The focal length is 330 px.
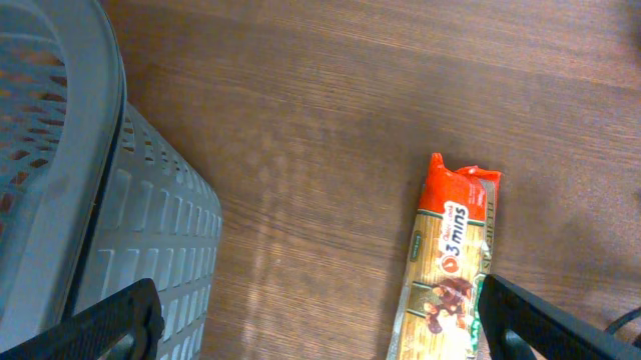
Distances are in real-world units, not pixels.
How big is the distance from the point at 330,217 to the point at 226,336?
6.85 inches

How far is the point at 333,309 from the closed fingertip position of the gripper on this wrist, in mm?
285

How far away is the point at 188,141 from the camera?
0.410 m

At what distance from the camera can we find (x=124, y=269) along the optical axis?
0.165 metres

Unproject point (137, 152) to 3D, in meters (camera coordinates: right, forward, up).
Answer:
(-0.095, 0.167, 0.015)

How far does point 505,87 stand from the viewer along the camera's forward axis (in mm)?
410

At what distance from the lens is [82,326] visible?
0.066 metres

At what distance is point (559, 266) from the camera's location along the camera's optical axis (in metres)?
0.358

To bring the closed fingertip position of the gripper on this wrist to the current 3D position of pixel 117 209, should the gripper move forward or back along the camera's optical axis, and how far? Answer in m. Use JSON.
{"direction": "forward", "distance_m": 0.056}

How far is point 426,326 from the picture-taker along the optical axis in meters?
0.316

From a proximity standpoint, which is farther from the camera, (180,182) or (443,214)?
(443,214)

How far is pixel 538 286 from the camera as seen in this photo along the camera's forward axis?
1.163 feet

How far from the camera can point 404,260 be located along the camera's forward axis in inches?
14.46

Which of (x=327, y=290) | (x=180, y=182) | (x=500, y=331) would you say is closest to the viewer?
(x=500, y=331)

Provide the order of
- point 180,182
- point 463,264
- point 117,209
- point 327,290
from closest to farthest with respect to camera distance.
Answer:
point 117,209 < point 180,182 < point 463,264 < point 327,290

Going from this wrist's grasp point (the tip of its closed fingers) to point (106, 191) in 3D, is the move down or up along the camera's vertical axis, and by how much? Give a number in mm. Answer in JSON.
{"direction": "up", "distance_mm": 30}

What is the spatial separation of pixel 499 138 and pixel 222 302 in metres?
0.380

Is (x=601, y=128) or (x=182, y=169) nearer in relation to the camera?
(x=182, y=169)

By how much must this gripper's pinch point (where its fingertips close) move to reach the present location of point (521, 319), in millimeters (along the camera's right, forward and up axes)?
(48, -19, 1)

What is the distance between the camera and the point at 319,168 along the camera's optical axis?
15.56 inches

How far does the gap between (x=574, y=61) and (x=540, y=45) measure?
0.046 metres

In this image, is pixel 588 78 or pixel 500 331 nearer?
pixel 500 331

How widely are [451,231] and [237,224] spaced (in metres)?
0.237

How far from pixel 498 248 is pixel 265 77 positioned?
1.153 feet

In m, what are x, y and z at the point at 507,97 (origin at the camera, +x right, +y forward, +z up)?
(0.234, 0.407, 0.105)

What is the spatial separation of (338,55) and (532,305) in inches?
15.95

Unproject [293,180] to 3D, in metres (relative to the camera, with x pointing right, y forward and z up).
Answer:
(-0.034, 0.393, 0.000)
